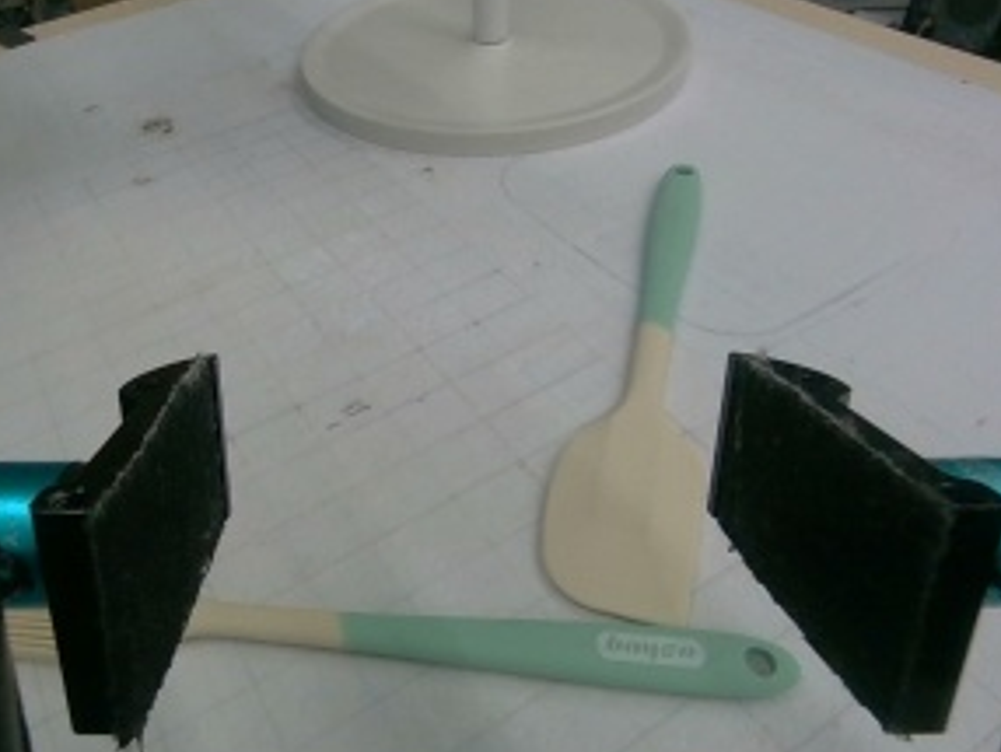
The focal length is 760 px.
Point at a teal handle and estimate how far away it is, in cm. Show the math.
Position in the image: (684, 662)
Opposite edges: (343, 633), (796, 671)
Apparent size = √((796 - 343)² + (671 - 633)²) = 455 px
Actual size ≈ 10.4 cm
Depth = focal length · actual size / apparent size = 760 · 10.4 / 455 = 17.4 cm
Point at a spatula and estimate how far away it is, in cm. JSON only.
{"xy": [624, 491], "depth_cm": 21.2}
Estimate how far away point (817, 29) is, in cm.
40.9
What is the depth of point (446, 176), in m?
0.338
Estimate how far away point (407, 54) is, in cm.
40.7
